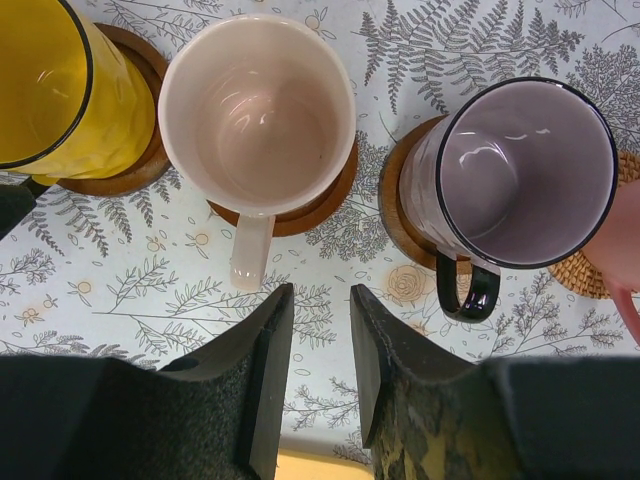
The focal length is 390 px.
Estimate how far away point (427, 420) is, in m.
0.050
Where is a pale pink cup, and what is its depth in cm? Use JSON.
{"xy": [612, 250], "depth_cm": 23.8}
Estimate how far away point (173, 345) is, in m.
0.274
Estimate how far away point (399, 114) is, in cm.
27.0
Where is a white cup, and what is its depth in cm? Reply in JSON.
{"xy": [256, 107], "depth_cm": 25.3}
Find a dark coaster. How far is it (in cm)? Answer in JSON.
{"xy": [407, 239], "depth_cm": 26.5}
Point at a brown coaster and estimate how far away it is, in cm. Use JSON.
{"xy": [152, 165], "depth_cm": 25.5}
